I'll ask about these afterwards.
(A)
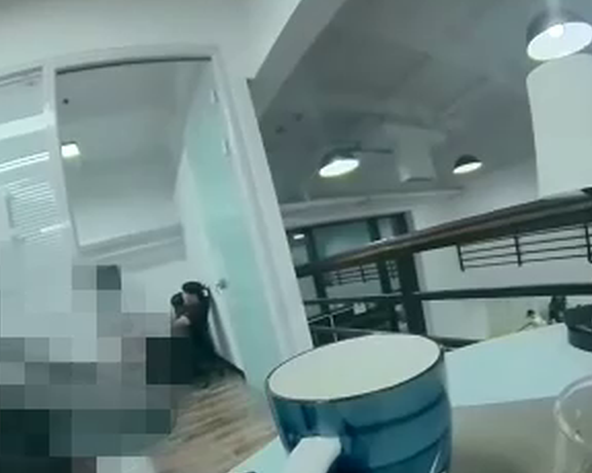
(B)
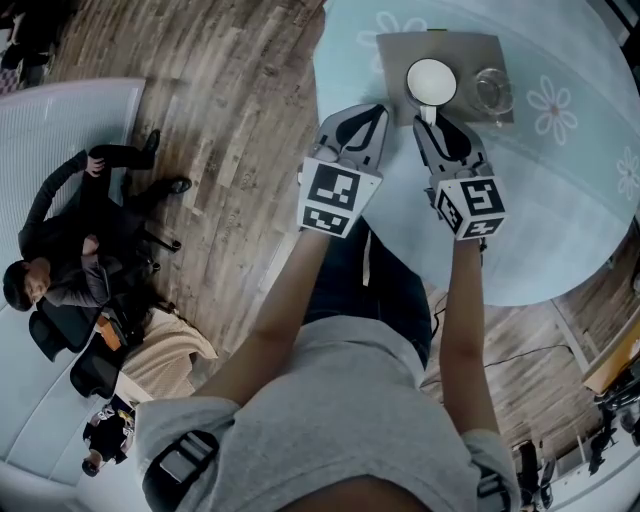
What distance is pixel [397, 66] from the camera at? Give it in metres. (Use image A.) 3.58 m
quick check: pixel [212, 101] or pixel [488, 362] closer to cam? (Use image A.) pixel [488, 362]
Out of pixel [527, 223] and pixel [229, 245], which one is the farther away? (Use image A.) pixel [229, 245]
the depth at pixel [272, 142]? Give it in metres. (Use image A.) 4.48 m
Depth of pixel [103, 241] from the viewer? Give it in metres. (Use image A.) 3.74 m
